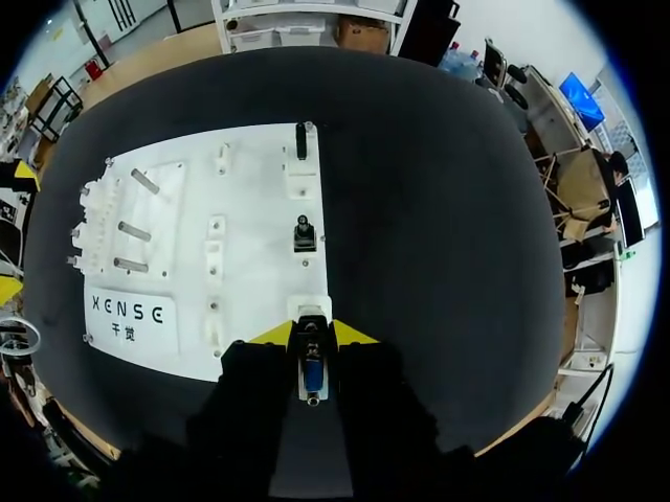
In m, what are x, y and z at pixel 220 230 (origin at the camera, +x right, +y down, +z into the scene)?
(-0.090, -0.012, 0.181)

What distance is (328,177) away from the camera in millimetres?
206

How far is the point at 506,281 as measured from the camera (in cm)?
20.2

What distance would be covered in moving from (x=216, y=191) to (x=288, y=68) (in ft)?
0.731

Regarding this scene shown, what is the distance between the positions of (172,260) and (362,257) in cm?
17.4

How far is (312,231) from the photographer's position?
0.537 feet

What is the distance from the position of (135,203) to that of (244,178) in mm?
134

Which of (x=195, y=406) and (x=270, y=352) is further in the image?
(x=195, y=406)

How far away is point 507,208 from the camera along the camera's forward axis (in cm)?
22.7

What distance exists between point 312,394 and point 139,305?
0.615 feet

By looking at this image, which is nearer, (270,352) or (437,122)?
(270,352)

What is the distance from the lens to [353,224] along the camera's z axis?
0.647 feet

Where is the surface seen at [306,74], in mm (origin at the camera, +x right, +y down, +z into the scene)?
(-23, -240, 245)

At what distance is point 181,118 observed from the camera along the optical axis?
0.212 meters

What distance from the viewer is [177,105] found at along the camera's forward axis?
0.714 feet

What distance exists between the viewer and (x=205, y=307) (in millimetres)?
164

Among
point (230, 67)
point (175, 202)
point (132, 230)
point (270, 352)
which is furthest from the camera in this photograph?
point (230, 67)

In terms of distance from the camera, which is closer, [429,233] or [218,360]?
[218,360]

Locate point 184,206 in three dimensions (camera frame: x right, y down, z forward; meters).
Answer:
(-0.134, -0.037, 0.183)

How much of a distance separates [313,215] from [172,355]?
0.610 feet

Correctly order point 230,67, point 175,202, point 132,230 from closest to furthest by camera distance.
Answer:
point 132,230, point 175,202, point 230,67

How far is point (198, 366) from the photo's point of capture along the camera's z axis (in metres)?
0.151

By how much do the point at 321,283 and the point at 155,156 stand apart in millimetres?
243
